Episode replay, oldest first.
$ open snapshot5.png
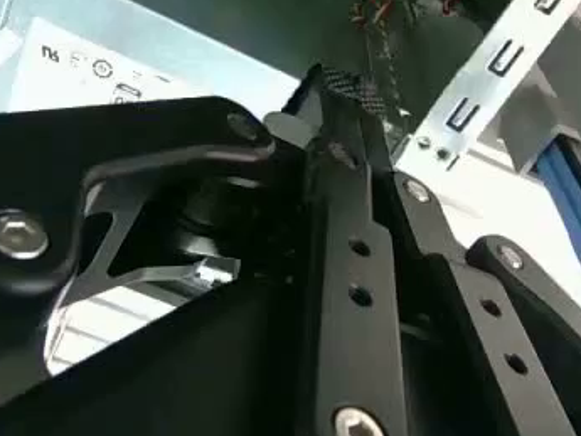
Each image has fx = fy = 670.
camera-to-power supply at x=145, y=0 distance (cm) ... 20.4
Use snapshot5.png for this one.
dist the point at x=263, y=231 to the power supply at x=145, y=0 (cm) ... 12.0
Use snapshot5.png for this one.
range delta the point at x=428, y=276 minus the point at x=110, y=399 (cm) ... 3.7
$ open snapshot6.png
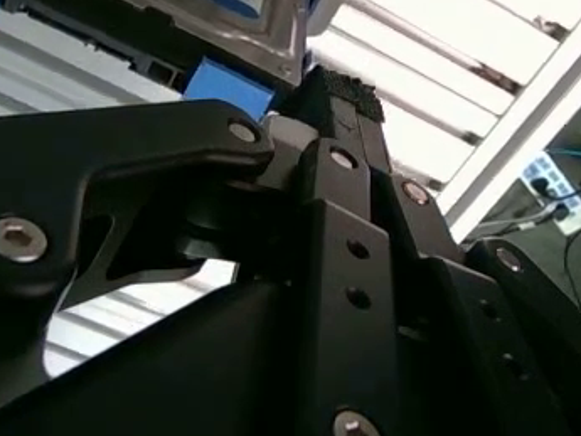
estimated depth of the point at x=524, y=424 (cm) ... 7.7
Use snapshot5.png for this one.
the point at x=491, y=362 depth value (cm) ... 8.3
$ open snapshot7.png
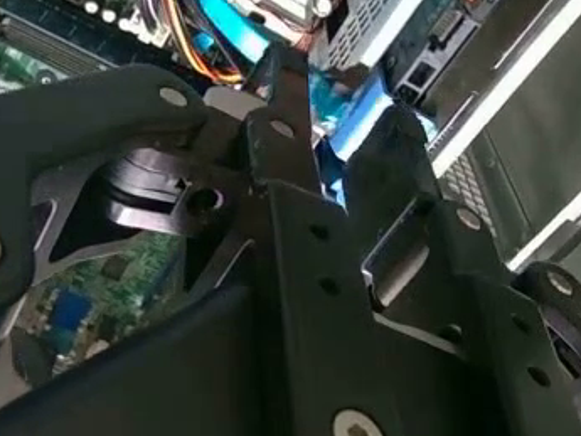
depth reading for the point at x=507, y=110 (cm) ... 31.3
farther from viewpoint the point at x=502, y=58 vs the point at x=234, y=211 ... point at x=502, y=58
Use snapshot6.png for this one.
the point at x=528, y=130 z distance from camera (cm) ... 40.3
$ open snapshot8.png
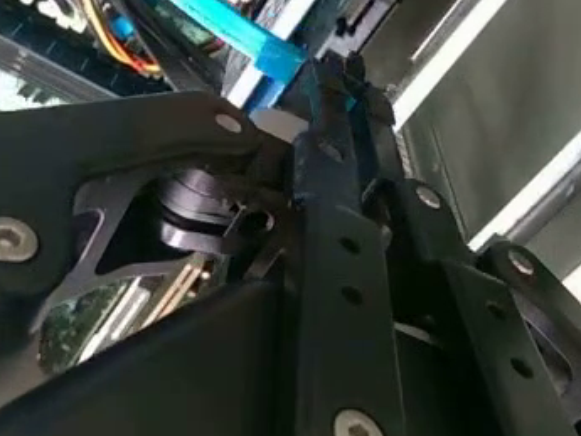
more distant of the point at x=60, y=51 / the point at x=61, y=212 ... point at x=60, y=51
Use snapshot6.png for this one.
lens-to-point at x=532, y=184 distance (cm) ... 140.2
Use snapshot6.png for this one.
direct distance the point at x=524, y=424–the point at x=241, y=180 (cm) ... 5.6
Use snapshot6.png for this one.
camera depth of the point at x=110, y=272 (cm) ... 10.5
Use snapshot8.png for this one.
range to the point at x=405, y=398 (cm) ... 8.3
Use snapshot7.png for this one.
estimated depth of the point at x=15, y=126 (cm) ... 8.4
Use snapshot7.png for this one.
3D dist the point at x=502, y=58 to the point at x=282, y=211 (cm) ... 13.1
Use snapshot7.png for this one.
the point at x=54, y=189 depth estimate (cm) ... 8.5
